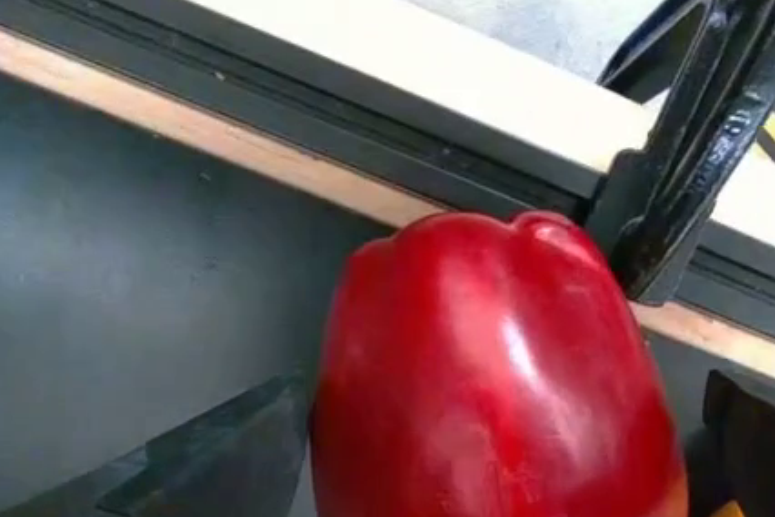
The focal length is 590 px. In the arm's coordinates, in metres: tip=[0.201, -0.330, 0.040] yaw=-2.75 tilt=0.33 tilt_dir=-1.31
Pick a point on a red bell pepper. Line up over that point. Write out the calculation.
Red bell pepper: at (501, 474)
Where the gripper would land: (519, 393)
Error right in the image: about -0.007 m
Error up in the image: about -0.008 m
Image right, in the arm's axes = (cos(yaw), sin(yaw)) = (cos(-2.75), sin(-2.75)) = (-0.924, -0.382)
Image up, in the arm's axes = (-sin(yaw), cos(yaw)) = (0.382, -0.924)
Move = error right * image right + error up * image up = -0.007 * (-0.924, -0.382) + (-0.008) * (0.382, -0.924) = (0.003, 0.010) m
Target = tip + move = (0.201, -0.330) + (0.003, 0.010) = (0.204, -0.320) m
Distance to move = sqrt(0.003^2 + 0.010^2) = 0.010 m
Lined up to begin with (within 0.02 m)? 0.010 < 0.02, so yes
